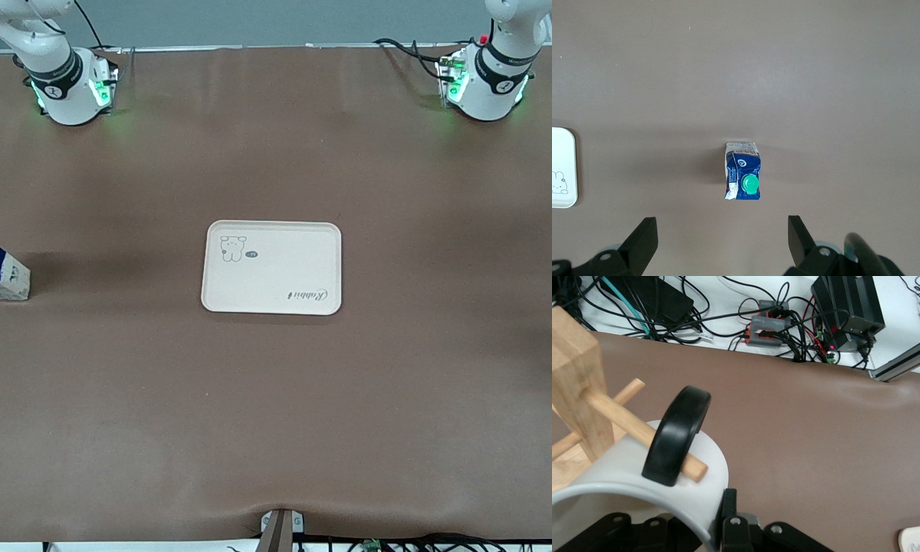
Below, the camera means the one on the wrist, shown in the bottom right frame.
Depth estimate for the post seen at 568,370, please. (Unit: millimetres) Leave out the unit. 110
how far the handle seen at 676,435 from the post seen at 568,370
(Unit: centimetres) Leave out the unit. 5.7
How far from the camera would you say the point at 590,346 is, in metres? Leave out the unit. 0.114
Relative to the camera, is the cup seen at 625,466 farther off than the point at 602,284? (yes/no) no
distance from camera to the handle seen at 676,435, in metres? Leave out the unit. 0.110
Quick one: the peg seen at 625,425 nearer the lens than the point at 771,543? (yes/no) no
